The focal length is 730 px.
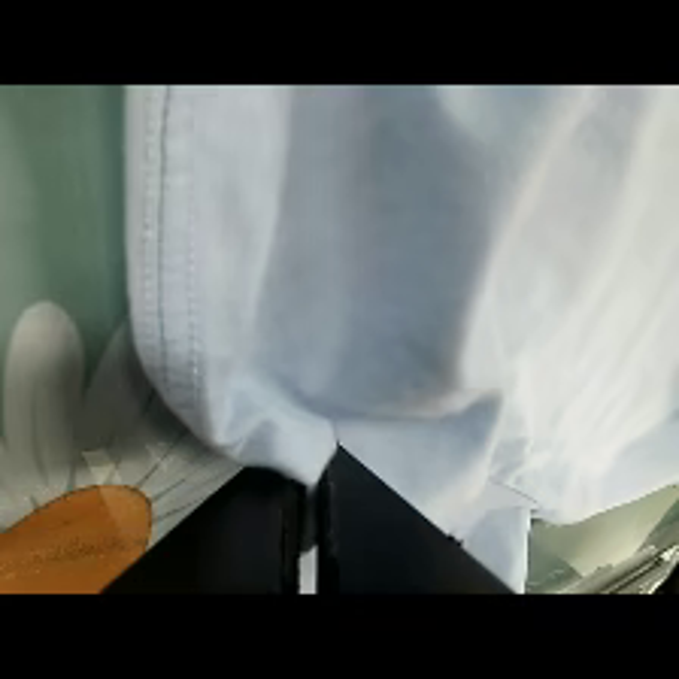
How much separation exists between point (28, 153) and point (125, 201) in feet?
0.05

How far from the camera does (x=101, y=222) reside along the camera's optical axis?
10.3 centimetres

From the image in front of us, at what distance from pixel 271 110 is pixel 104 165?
2.7 cm

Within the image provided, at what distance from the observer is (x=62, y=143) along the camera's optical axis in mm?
93

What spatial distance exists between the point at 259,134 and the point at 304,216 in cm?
2.0

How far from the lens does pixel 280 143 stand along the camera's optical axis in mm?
115

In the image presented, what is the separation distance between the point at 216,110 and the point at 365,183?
0.04 metres

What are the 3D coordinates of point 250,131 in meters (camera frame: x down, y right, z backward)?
(-0.033, -0.010, -0.109)

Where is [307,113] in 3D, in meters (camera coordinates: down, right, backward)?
(-0.038, -0.001, -0.116)

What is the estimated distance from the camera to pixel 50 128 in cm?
9.1

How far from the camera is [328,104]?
11.6 cm

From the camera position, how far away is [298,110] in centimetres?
11.4

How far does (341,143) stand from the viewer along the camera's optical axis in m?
0.12

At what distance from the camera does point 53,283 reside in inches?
4.08

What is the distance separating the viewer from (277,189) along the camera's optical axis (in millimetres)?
119

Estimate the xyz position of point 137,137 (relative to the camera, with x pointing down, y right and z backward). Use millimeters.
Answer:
(-29, -24, -99)
